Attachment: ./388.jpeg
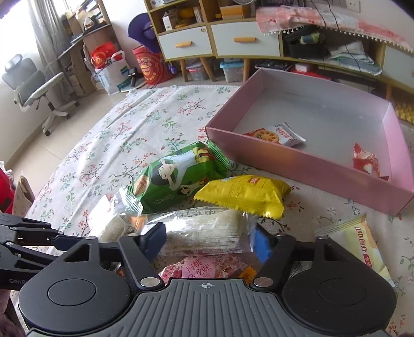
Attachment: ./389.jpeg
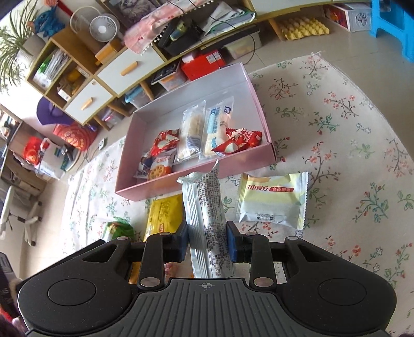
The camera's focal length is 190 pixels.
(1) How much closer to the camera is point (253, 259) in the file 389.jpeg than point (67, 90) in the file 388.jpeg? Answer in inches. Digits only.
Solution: 70.2
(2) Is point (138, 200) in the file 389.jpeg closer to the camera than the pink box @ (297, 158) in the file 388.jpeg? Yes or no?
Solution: No.
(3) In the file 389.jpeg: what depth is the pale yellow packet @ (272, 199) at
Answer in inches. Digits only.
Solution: 8.0
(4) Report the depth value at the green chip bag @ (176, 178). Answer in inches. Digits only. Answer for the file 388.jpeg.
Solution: 7.3
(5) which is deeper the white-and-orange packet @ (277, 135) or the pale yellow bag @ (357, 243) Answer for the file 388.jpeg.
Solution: white-and-orange packet
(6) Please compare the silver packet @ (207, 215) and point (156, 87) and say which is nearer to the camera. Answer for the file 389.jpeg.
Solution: silver packet @ (207, 215)
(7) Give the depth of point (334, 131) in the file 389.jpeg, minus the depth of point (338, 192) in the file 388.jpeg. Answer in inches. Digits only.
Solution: 1.6
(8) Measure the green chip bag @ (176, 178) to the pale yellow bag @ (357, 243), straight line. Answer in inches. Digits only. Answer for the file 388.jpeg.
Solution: 7.2
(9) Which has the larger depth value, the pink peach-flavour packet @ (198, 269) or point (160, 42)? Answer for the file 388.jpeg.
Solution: point (160, 42)
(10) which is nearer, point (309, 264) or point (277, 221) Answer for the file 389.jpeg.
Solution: point (309, 264)
